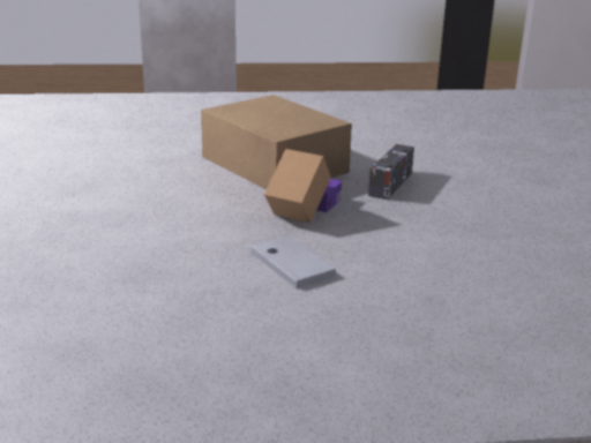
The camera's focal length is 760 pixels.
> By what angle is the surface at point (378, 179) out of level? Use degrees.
90 degrees
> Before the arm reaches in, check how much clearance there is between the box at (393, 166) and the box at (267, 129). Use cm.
5.6 centimetres
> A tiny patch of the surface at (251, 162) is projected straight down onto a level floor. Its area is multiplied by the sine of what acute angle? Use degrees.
0 degrees
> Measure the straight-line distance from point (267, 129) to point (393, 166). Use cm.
18.3 centimetres
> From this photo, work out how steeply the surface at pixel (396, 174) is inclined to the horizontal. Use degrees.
89 degrees
